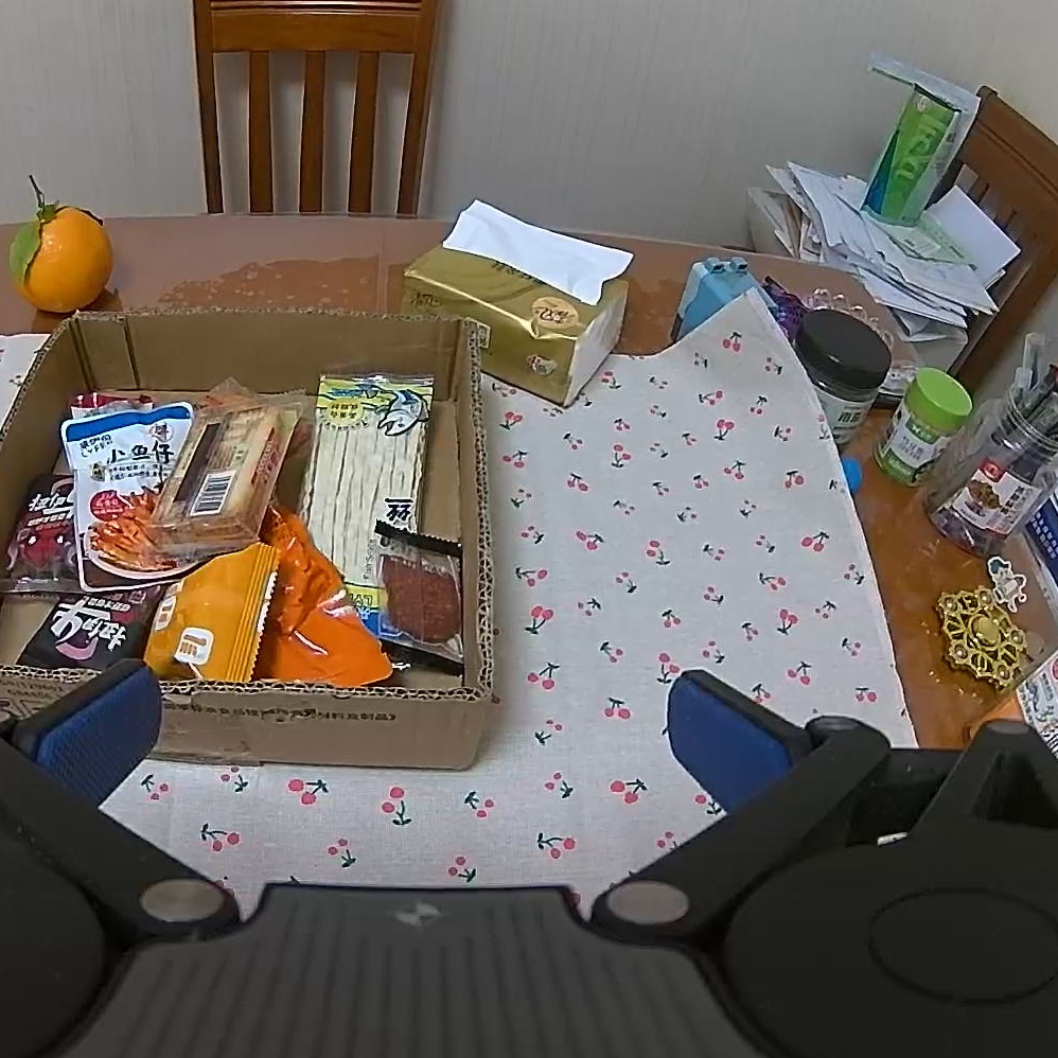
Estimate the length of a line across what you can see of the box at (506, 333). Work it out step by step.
Physical size ≈ 7.4 cm
Endpoints: (499, 377), (518, 271)
Size in pixels = √((518 - 499)² + (377 - 271)²) = 108 px
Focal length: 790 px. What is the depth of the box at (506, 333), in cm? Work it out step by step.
Depth = focal length × physical size / size in pixels = 790 × 7.4 / 108 = 54.1 cm
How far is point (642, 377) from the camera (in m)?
0.56
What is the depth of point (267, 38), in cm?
105.6
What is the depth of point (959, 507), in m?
0.45
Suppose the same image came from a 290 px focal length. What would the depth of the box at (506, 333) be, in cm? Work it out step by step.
Depth = focal length × physical size / size in pixels = 290 × 7.4 / 108 = 19.9 cm
